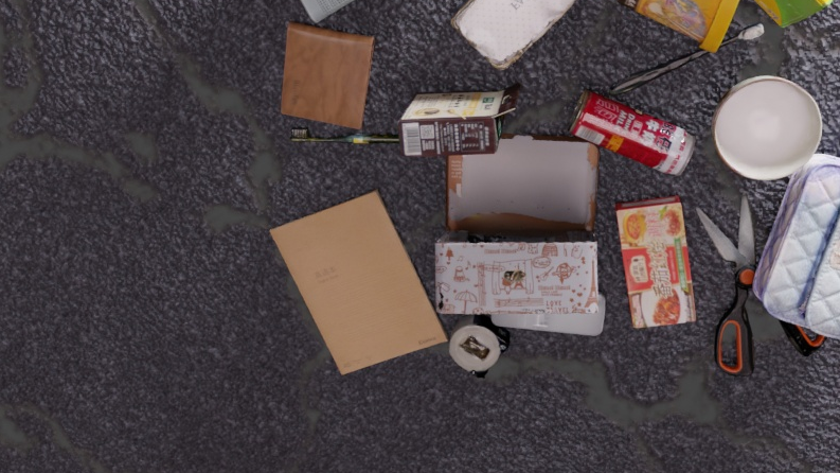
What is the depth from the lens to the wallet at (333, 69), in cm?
112.3
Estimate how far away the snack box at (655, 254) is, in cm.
113.5
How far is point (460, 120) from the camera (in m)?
1.042
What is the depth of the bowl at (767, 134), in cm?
105.8
